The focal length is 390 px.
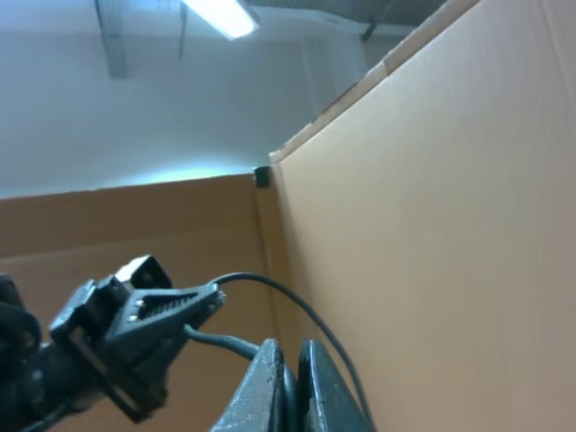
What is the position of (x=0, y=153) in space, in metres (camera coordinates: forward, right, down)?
(2.176, -1.598, -0.351)

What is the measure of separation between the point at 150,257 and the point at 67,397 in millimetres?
134

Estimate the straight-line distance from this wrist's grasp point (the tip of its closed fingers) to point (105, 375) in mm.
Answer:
230

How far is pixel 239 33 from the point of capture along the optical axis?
85.80 inches

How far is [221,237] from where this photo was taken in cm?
103.7

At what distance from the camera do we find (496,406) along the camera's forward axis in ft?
1.815

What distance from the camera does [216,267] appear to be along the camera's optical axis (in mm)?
1012

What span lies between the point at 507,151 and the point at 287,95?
246.4cm

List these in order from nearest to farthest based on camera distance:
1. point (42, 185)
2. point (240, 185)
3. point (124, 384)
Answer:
1. point (124, 384)
2. point (240, 185)
3. point (42, 185)

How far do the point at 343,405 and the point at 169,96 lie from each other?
2730mm

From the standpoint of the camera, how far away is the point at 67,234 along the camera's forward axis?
0.920 meters

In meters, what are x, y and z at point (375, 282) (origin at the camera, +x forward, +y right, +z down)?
(0.783, 0.176, 0.134)

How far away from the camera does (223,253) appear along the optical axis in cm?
102.7

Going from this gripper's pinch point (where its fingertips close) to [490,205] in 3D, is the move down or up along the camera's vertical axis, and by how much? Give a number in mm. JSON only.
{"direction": "up", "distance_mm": 49}

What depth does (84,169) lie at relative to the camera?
2.285 metres

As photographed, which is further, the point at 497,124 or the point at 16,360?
the point at 497,124

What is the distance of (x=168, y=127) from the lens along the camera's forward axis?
2498mm

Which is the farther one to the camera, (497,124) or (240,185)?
(240,185)

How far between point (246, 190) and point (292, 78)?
6.610 ft

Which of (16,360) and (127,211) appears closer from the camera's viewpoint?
(16,360)

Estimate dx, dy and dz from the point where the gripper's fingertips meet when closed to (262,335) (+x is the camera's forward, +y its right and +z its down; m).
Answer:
(0.897, -0.067, 0.269)

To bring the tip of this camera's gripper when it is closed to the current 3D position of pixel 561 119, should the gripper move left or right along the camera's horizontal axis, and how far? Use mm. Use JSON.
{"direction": "right", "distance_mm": 312}

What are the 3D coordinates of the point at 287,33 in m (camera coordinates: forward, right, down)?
(2.788, -0.004, -1.317)

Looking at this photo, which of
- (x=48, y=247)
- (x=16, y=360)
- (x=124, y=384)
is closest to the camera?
(x=124, y=384)

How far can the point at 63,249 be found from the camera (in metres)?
0.910

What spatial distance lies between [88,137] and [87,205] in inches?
63.75

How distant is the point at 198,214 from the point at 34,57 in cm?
206.3
